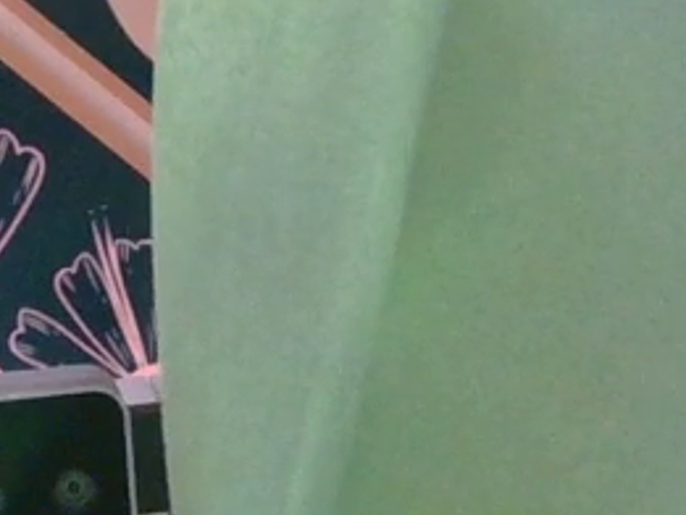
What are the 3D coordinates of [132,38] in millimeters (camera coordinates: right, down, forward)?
(-149, -155, 718)

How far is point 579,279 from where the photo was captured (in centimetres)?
18.0

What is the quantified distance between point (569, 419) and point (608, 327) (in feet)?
0.055

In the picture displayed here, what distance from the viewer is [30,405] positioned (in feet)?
0.667

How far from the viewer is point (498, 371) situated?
0.570 feet

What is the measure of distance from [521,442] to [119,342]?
597mm

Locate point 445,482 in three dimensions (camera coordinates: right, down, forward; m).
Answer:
(0.015, 0.035, 0.169)

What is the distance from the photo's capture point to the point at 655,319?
182 millimetres

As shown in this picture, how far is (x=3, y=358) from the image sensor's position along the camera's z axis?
72.6cm

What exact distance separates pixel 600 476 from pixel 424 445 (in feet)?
0.095

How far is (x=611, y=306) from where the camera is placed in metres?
0.180

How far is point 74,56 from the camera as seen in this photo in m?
0.712

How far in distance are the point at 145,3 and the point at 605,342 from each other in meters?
0.600

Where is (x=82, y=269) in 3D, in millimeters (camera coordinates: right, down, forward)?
(-186, 9, 727)

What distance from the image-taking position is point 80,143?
718mm

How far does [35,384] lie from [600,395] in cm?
10.8

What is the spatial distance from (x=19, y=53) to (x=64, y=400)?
556 mm

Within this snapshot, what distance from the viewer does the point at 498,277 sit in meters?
0.176
